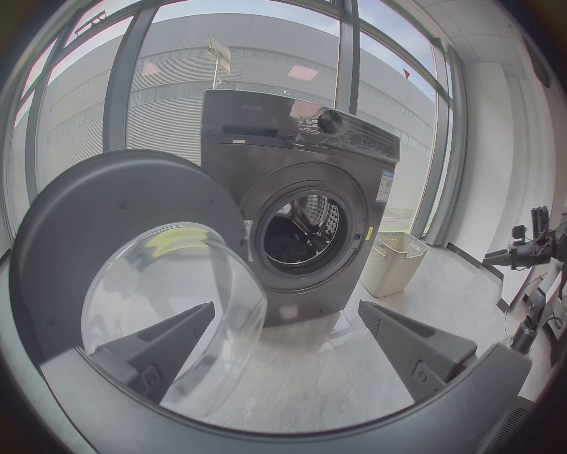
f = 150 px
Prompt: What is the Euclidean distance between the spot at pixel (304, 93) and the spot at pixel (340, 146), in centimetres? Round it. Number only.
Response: 80

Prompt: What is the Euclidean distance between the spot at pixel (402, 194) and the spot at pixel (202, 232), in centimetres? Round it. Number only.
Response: 182

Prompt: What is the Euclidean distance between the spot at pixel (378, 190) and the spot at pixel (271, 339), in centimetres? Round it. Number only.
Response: 72

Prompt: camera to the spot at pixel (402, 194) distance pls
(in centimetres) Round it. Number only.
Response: 135

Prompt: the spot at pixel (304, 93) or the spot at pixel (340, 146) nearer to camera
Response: spot at pixel (340, 146)

